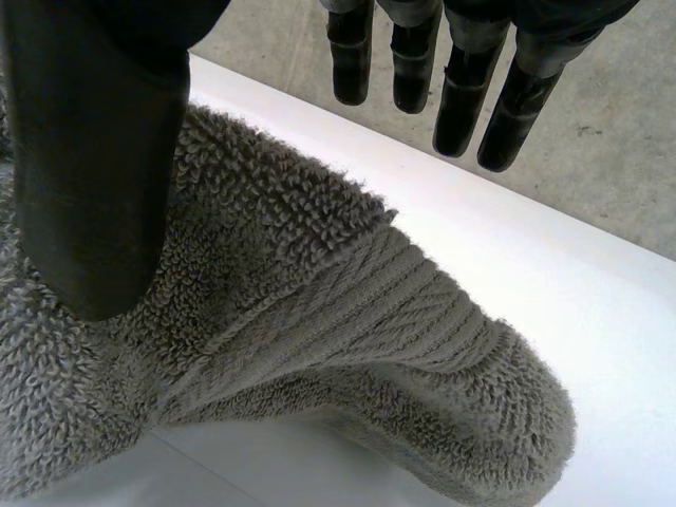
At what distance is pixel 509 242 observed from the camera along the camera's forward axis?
45.5 centimetres

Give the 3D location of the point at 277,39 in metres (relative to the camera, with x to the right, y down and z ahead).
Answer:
(-0.086, -0.317, 0.623)

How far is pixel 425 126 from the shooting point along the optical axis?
597 millimetres

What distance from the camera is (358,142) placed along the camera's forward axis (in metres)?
0.56

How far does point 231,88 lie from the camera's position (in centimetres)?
59.3

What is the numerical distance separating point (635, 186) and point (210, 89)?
22.59 inches

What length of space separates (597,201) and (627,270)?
0.12m

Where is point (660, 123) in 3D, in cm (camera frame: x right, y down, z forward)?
(39.4, -15.4, 49.7)

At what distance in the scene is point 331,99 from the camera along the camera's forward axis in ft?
2.07

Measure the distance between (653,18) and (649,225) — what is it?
0.25 m

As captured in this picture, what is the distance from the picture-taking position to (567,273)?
1.432 ft

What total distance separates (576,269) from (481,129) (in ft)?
0.77

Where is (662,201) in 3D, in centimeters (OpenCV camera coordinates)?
(42.1, -6.3, 52.8)

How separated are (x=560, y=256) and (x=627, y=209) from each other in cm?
17.1

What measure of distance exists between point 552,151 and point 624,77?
0.11m

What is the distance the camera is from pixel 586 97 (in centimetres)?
51.3

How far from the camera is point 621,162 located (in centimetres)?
52.7

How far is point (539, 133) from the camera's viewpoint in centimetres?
54.8
